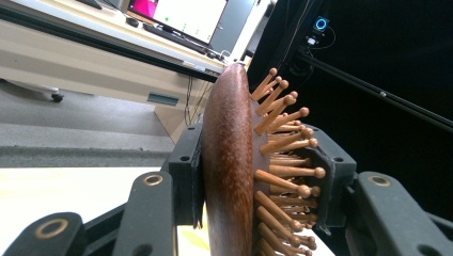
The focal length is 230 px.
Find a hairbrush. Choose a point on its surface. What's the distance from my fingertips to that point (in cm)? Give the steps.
Where the fingertips would meet: at (246, 143), depth ≈ 11.4 cm
Hairbrush: at (230, 164), depth ≈ 7.1 cm
Forward = object depth − fingertip depth = 7.1 − 11.4 = -4.3 cm
Right of the fingertips ≈ -0.9 cm
Down from the fingertips ≈ 0.4 cm
Total distance = √(forward² + right² + down²) = √((-4.3)² + (-0.9)² + 0.4²) = 4.4 cm
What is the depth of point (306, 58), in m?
1.393
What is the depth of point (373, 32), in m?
1.177
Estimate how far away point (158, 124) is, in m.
2.043
